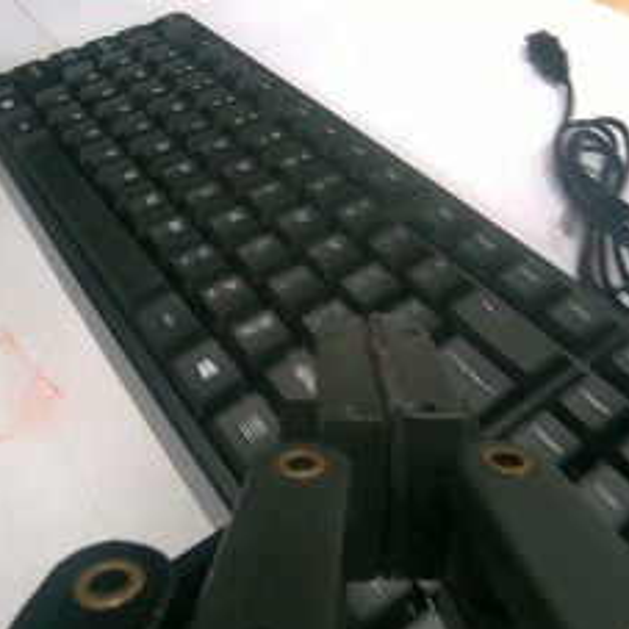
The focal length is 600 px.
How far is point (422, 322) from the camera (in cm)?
17.8
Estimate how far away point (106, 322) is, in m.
0.19
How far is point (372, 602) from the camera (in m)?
0.13
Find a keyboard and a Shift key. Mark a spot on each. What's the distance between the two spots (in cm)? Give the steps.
Keyboard: at (245, 228), depth ≈ 20.8 cm
Shift key: at (494, 325), depth ≈ 17.5 cm
Gap across the image ≈ 8.3 cm
Depth gap = 20.8 - 17.5 = 3.3 cm
Straight-line distance = sqrt(gap across the image^2 + depth gap^2) = sqrt(8.3^2 + 3.3^2) = 8.9 cm
